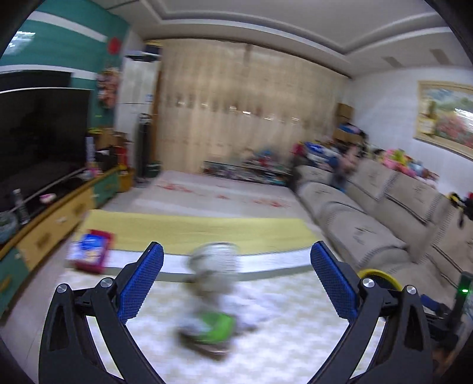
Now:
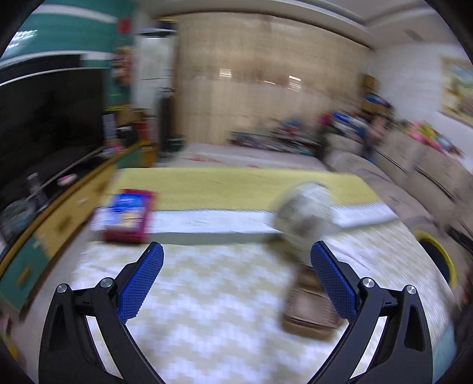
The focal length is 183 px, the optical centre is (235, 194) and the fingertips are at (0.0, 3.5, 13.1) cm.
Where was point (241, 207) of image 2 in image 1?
[172, 252]
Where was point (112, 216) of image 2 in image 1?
[80, 251]
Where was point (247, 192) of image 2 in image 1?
[177, 239]
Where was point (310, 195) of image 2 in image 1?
[208, 253]
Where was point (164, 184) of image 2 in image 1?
[120, 227]
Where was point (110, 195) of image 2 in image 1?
[80, 233]
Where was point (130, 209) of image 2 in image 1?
[92, 248]
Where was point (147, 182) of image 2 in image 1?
[108, 224]
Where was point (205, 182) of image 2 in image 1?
[151, 230]
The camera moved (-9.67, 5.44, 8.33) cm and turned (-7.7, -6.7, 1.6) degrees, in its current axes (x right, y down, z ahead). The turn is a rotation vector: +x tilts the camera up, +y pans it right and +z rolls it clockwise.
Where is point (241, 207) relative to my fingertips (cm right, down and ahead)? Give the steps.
Match in image 1: (172, 252)
Lens distortion: too large to triangulate
Depth by eye ≈ 31.0 cm
Right of the camera = (x − centre x) × depth ÷ focal length = (241 − 235) × 31.0 ÷ 183 = 1.0 cm
Down from the camera = (y − centre y) × depth ÷ focal length = (207 − 194) × 31.0 ÷ 183 = 2.2 cm
Offset = (right, down, depth) − fingertips = (1.0, 2.2, 31.0) − (0.0, 3.5, 13.1) = (1.0, -1.3, 17.9) cm
Between the fingers? no
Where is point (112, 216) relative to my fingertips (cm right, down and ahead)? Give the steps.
Match in image 1: (80, 251)
Lens distortion: too large to triangulate
Depth by eye ≈ 21.1 cm
Right of the camera ≈ -17.1 cm
Down from the camera ≈ 3.0 cm
Offset = (right, down, depth) − fingertips = (-17.1, 3.0, 21.1) − (0.0, 3.5, 13.1) = (-17.1, -0.5, 8.0) cm
Between the fingers? no
